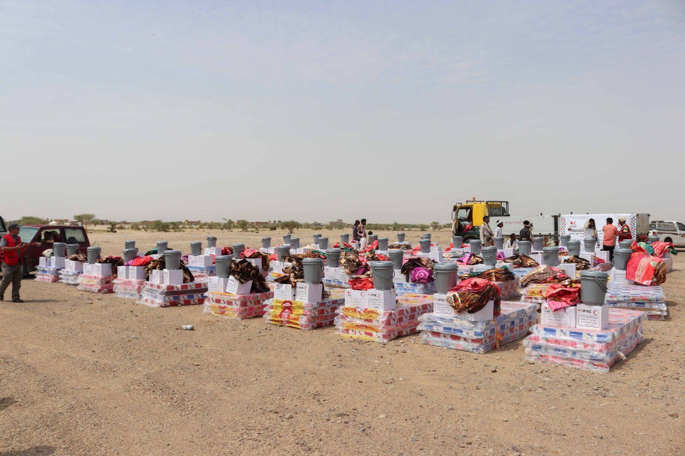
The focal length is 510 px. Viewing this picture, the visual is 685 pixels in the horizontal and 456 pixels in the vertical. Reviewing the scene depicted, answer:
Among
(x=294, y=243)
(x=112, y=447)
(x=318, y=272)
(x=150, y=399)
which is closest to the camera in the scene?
(x=112, y=447)

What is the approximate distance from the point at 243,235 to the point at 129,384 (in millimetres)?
38476

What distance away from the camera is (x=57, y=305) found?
1021 cm

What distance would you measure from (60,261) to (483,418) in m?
12.9

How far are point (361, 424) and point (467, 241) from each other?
19280 mm

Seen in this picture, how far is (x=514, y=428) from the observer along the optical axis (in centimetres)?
431

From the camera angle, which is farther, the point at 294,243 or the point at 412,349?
the point at 294,243

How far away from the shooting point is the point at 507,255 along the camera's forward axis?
50.4 feet

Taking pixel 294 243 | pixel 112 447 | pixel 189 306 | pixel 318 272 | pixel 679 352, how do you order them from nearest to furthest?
pixel 112 447 → pixel 679 352 → pixel 318 272 → pixel 189 306 → pixel 294 243

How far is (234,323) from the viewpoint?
861 cm

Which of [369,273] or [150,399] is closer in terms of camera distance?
[150,399]

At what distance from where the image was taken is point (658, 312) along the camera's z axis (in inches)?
334

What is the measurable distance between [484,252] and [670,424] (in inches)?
277

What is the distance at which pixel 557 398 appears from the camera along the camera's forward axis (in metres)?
4.97

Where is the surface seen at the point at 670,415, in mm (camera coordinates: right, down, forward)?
(2928, 1675, 4531)

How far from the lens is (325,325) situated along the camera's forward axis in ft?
27.0

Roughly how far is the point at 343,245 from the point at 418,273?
7637mm

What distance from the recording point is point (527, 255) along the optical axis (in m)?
12.9

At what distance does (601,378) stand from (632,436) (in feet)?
4.57

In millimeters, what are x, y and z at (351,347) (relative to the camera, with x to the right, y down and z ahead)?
(130, 1643, 6996)

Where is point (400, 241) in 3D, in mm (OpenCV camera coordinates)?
(2328, 539, 20219)

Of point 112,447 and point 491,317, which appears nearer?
point 112,447

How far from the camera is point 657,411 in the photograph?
4.62 m
